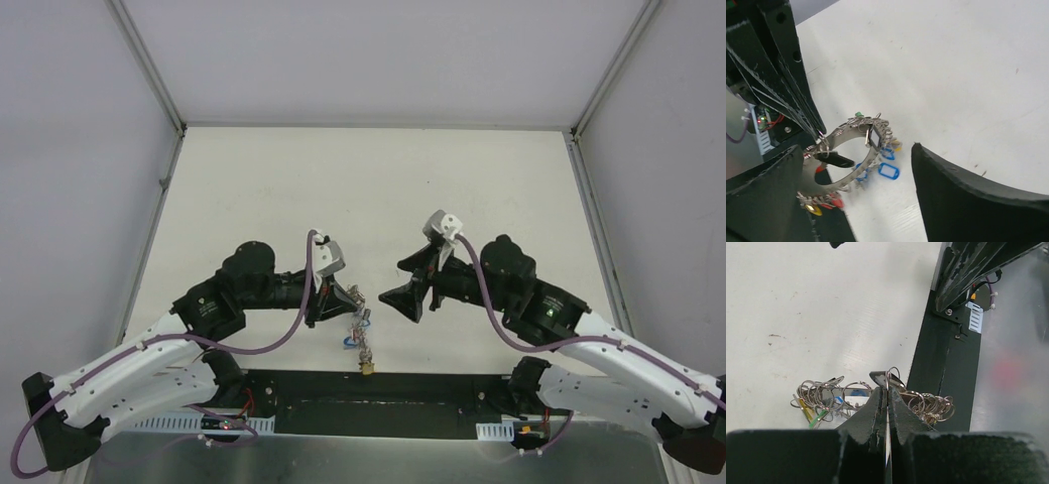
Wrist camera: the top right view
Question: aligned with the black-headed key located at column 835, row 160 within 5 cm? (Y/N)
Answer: N

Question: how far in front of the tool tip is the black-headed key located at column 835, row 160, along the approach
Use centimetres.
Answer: 3.6

